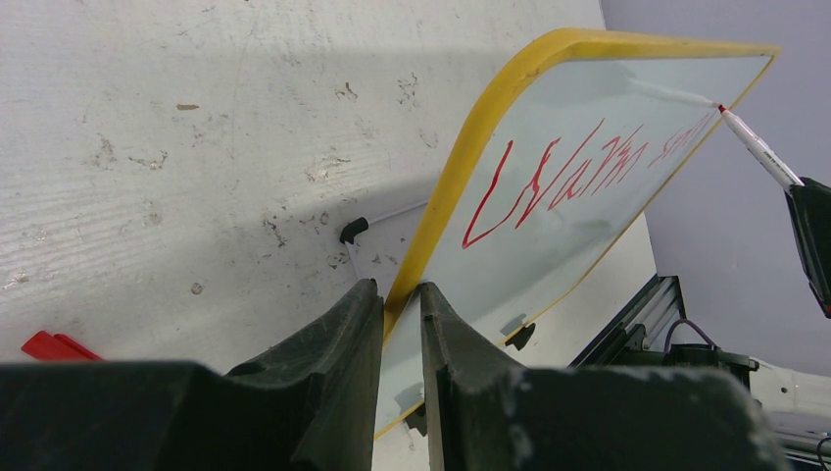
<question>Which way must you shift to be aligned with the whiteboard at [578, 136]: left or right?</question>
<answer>right</answer>
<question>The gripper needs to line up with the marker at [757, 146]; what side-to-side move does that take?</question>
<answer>right by 24.6 cm</answer>
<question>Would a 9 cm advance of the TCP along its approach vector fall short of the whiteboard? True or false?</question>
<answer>false</answer>
